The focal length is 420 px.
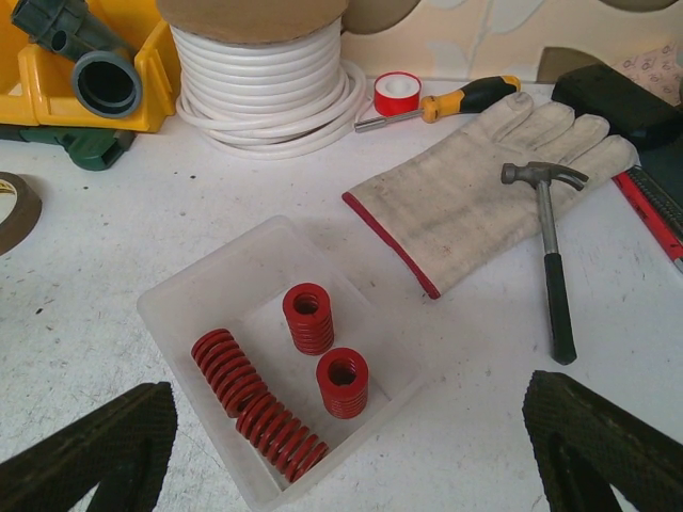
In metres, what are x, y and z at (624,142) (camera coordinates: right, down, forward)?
(0.258, -0.101, 0.369)

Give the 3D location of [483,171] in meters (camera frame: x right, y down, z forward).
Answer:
(0.130, -0.074, 0.371)

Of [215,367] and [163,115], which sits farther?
[163,115]

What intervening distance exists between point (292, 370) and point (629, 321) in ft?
0.813

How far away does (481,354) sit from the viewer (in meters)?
0.292

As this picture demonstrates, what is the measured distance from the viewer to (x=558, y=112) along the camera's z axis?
40.2 centimetres

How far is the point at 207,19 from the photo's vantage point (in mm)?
339

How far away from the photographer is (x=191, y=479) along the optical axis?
0.252 m

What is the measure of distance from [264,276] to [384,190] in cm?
14.1

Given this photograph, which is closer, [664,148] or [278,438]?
[278,438]

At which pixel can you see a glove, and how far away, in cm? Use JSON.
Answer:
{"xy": [479, 192], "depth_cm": 35.6}

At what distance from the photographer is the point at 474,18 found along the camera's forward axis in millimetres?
460

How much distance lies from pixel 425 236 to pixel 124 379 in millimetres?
247

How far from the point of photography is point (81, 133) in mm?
418

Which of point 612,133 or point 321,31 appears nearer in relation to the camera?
point 321,31

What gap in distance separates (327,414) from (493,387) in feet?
0.371

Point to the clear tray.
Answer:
[255,256]

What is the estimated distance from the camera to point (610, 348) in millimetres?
290

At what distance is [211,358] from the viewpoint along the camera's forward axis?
267mm

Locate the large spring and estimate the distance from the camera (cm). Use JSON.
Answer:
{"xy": [227, 368], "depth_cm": 26.0}
